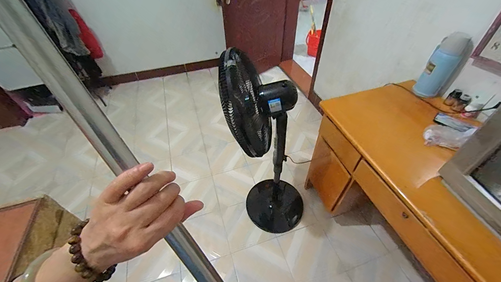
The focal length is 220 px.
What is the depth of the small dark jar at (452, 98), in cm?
102.9
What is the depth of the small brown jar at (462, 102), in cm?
99.4
